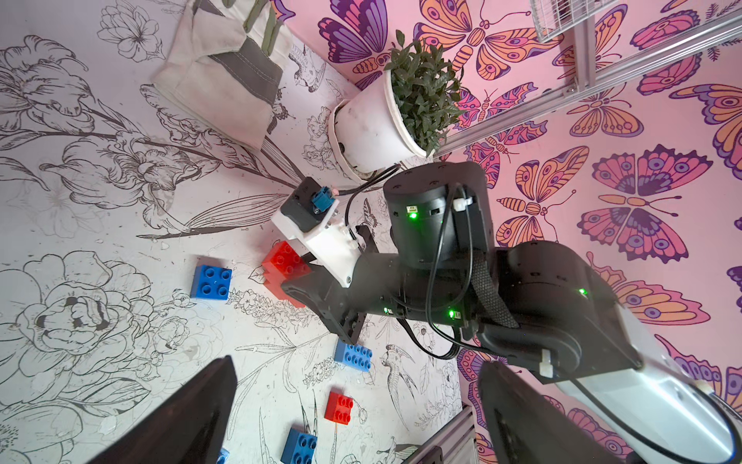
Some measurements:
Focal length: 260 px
* **the small blue square brick located at x=212, y=279 left-right offset from the jaws (centimetres; positive means right):** -15.4
* **the small blue square brick located at x=212, y=279 forward distance from tips along the approach axis (centimetres):** 16.0
